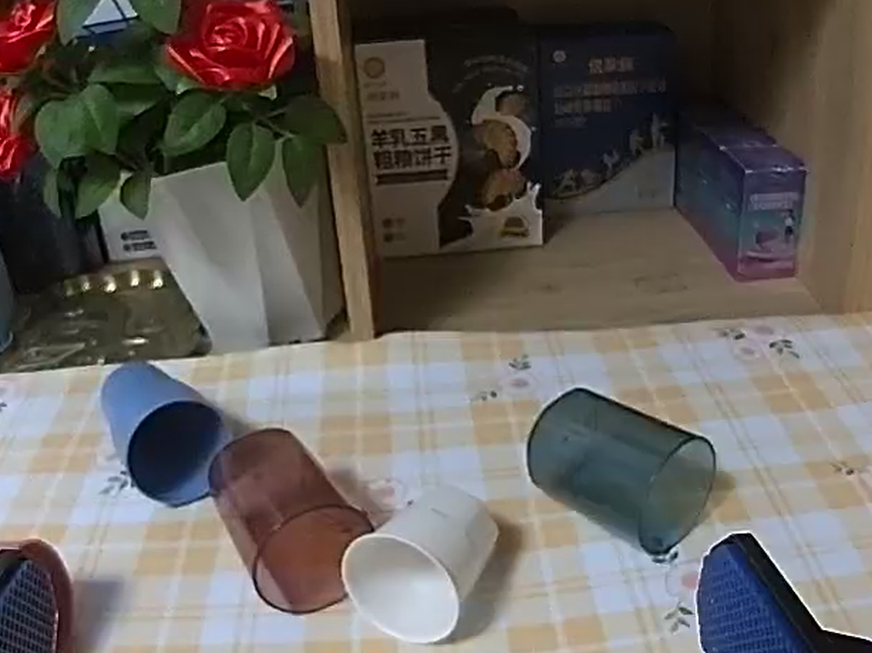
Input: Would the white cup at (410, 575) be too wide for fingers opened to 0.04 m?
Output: yes
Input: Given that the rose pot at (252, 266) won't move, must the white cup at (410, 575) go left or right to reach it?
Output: left
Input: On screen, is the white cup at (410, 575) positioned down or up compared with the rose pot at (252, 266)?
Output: down
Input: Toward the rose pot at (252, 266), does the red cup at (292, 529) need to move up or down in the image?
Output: up
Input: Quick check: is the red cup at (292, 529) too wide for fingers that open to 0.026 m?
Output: yes
